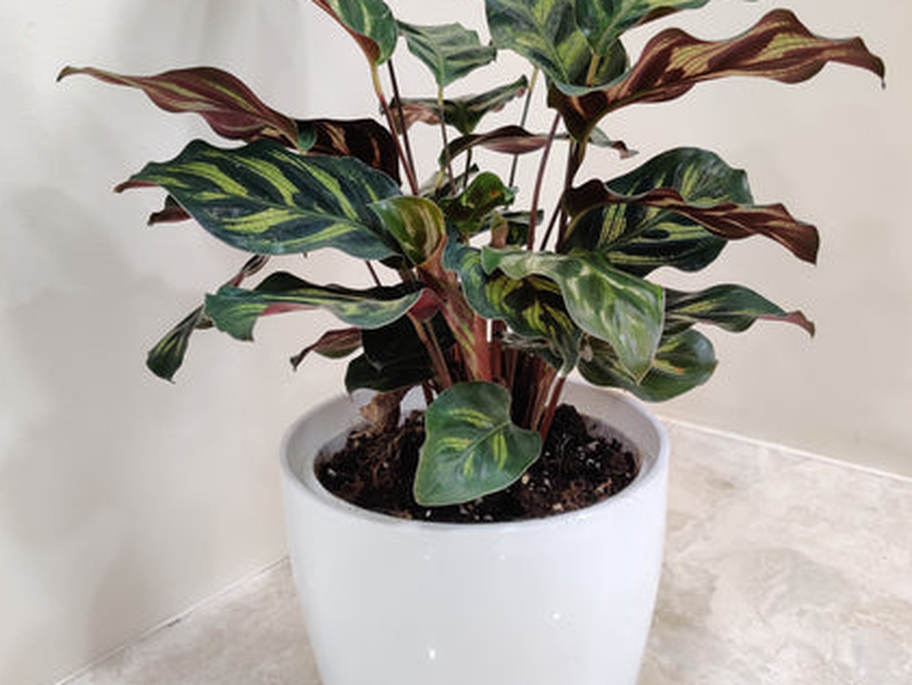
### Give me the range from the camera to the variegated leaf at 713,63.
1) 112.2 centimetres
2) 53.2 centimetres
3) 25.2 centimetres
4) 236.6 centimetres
2

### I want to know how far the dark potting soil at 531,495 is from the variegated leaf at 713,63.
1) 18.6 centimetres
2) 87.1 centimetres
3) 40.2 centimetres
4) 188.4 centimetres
1

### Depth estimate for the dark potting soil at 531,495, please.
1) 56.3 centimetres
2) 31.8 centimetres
1

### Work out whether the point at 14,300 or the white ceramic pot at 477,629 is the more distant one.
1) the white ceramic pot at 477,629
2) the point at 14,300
2

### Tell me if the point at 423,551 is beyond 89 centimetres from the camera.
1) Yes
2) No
2

